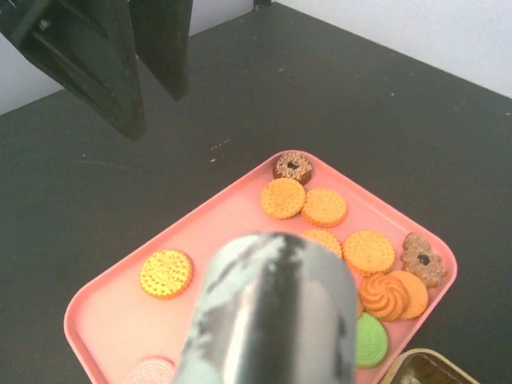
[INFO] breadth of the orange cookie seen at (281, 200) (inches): 1.8
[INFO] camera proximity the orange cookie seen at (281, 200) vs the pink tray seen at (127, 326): pink tray
